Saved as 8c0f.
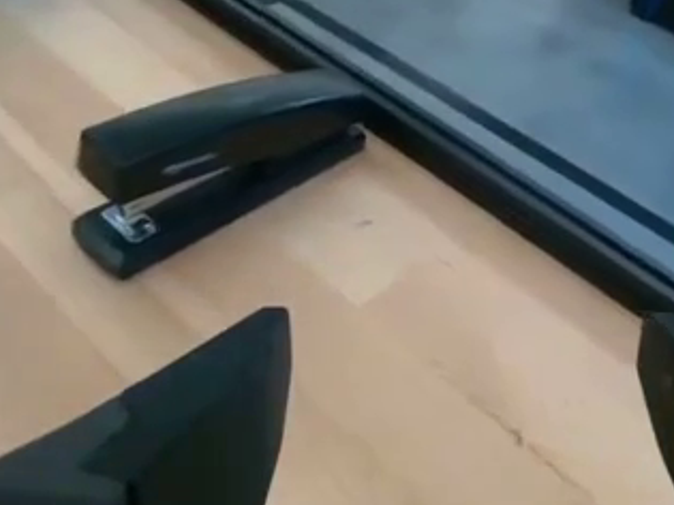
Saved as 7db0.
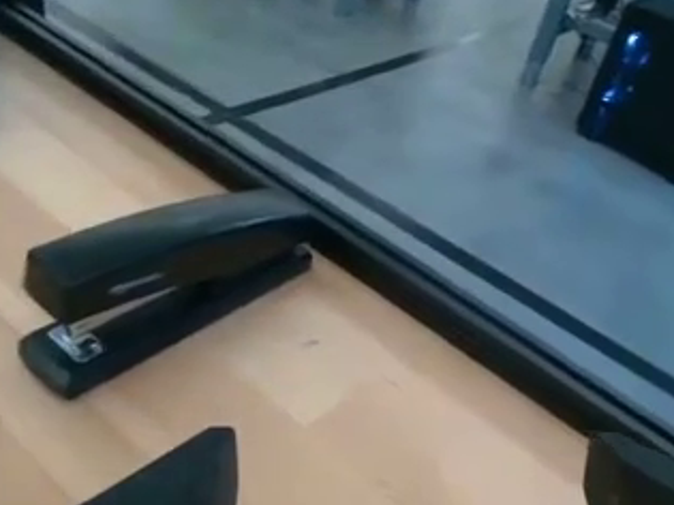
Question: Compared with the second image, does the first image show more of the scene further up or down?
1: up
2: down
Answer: 2

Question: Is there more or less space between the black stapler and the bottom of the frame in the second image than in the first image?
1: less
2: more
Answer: 1

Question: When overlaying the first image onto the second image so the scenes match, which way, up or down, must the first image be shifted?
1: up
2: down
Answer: 2

